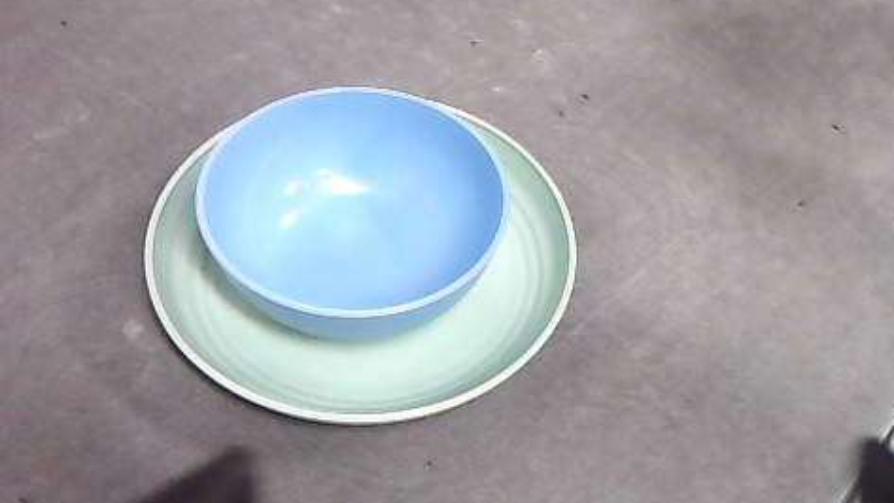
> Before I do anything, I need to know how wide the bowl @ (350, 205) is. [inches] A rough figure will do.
5 inches or so.
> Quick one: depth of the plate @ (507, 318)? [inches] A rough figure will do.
16 inches, roughly.
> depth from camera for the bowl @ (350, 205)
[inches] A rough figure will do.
The camera is 17 inches from the bowl @ (350, 205).
